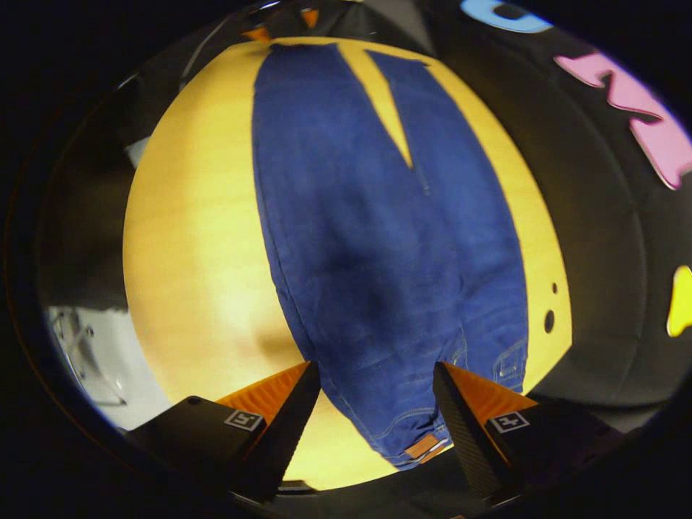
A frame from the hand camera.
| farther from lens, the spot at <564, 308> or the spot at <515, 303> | The spot at <564, 308> |
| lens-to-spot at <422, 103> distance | 33 cm |
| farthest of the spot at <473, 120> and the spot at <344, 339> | The spot at <473, 120> |
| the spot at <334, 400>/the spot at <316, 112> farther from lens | The spot at <316, 112> |
